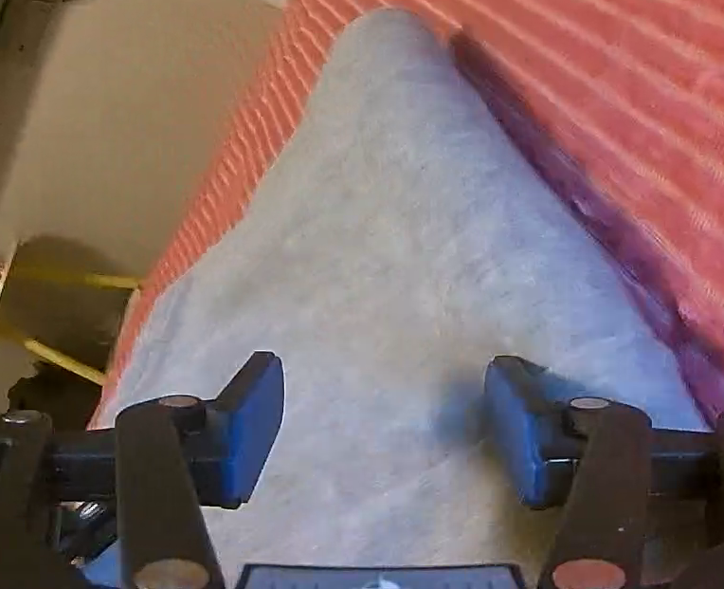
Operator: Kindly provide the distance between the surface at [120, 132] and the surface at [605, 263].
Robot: About 194.2 centimetres
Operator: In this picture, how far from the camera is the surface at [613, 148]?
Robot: About 19.5 centimetres
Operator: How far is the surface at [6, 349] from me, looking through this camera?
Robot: About 217.6 centimetres
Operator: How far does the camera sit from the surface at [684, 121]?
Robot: About 17.1 centimetres
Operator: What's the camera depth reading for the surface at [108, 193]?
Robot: About 200.7 centimetres
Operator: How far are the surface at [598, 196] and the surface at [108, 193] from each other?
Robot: About 201.0 centimetres
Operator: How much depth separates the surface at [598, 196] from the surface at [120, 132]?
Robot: About 170.7 centimetres
